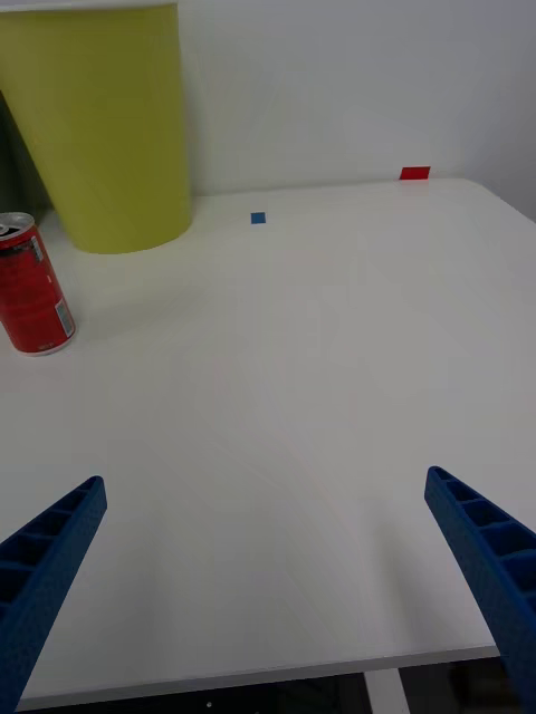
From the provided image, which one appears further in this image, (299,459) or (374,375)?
(374,375)

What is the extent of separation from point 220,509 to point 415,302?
0.265 meters

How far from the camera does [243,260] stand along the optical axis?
485mm

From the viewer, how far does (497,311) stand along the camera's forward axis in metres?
0.386

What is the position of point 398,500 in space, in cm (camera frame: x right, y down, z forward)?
(7.6, 7.9, 24.6)

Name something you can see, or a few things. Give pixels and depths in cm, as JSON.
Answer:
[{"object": "light green bin", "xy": [106, 124], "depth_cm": 42.1}, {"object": "can", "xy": [34, 285], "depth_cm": 32.9}]

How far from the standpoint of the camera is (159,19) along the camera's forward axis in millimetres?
398

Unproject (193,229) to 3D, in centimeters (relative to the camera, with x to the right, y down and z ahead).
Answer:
(-8.9, -16.8, 56.1)

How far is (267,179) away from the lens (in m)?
0.653

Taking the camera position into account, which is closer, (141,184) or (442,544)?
(442,544)

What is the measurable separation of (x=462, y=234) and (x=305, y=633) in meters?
0.473

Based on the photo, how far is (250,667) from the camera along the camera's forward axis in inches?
7.31

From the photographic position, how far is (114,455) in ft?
0.916

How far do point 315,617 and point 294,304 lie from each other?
272 millimetres

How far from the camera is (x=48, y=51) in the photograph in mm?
373

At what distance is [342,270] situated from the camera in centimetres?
45.7

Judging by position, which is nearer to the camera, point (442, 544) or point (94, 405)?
point (442, 544)

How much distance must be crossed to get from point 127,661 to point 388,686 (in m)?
0.113
